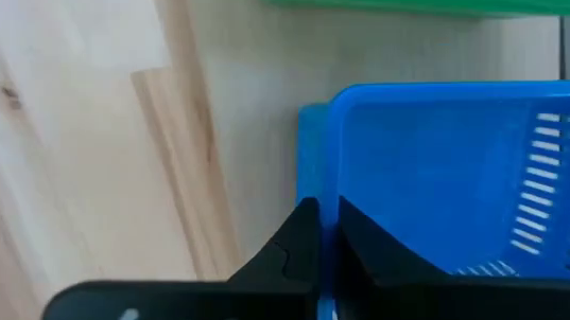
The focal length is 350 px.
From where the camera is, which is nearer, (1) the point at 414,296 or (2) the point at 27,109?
(1) the point at 414,296

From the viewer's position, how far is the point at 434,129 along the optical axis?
0.184 meters

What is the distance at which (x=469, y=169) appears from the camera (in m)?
0.193

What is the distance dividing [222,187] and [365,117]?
8.4 centimetres

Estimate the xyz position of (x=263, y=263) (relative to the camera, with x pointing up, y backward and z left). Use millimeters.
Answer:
(-19, -65, 4)

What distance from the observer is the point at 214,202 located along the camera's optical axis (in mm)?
187

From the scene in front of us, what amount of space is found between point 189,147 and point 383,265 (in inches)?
5.32

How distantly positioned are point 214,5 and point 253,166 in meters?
0.086

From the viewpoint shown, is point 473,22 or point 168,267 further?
point 473,22

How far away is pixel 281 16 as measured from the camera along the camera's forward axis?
7.20 inches

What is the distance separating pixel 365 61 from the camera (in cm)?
20.2

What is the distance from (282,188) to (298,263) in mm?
132

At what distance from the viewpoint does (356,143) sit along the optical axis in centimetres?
17.1

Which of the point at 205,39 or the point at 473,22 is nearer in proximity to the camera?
the point at 205,39

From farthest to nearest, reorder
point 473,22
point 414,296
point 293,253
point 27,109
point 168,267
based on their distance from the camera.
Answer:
point 473,22 > point 168,267 > point 27,109 > point 293,253 > point 414,296

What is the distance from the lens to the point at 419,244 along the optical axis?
0.193 m

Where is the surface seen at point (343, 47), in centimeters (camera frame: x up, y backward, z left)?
(6.5, -19.6, -3.3)

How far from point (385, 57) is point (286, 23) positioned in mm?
65

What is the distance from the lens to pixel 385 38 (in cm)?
20.3

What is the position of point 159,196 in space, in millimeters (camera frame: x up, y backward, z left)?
(-19, -178, 65)

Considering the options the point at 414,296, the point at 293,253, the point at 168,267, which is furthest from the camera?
the point at 168,267

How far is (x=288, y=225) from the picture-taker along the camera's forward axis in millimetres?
84

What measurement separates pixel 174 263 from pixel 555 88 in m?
0.181
